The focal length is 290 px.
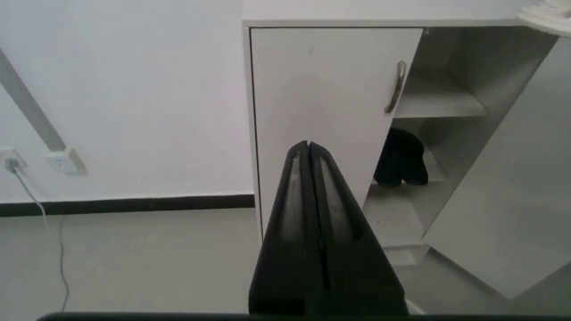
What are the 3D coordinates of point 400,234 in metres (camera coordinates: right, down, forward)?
(0.384, 0.233, 0.973)

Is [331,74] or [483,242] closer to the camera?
[331,74]

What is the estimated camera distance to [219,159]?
100.4 cm

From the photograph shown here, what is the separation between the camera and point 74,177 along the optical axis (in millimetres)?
1016

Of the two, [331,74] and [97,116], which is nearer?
[331,74]

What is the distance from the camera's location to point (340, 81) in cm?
49.1

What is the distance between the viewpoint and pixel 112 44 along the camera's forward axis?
2.332 feet

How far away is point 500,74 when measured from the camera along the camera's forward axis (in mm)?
636

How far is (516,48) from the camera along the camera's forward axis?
59.4 centimetres

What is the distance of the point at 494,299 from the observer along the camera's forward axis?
1.014m

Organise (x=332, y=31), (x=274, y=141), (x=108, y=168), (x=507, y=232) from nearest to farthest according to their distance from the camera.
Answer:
1. (x=332, y=31)
2. (x=274, y=141)
3. (x=507, y=232)
4. (x=108, y=168)

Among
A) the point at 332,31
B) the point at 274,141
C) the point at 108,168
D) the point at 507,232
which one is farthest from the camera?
the point at 108,168

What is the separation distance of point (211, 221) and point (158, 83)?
56.6cm

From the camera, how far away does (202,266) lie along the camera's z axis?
1027 millimetres

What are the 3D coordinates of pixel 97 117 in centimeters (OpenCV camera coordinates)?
(-54.5, -13.7, 85.1)

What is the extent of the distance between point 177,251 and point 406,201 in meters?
0.846

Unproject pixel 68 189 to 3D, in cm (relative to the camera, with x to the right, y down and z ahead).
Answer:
(-78.1, 9.1, 105.3)

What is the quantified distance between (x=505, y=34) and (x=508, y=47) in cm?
2.9

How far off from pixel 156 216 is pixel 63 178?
1.098 feet

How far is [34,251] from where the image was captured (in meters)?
1.040

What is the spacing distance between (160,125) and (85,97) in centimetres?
20.2

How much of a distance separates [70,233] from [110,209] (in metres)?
0.158

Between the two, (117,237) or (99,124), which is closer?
(99,124)
